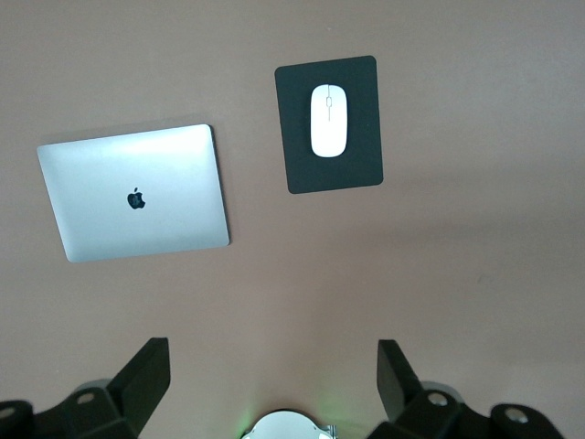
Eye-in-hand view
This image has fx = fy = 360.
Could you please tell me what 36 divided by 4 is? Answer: 36 divided by 4 is 9.
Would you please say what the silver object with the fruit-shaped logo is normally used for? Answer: It is normally used for computing tasks such as typing, browsing the web and running programs.
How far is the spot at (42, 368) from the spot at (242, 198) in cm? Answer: Around 54.1 centimetres.
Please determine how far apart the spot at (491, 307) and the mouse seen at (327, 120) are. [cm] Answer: Around 46.3 centimetres.
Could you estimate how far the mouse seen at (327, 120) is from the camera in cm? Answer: Around 56.2 centimetres.
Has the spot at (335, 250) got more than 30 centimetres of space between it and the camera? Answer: Yep.
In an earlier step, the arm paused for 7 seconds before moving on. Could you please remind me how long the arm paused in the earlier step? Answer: The arm paused for 7 seconds.
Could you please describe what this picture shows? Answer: A closed silver laptop and a white computer mouse on a dark mouse pad rest on a plain beige surface, with dark gripper parts visible along the bottom edge.
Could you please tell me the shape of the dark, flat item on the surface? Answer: A rectangle with rounded corners
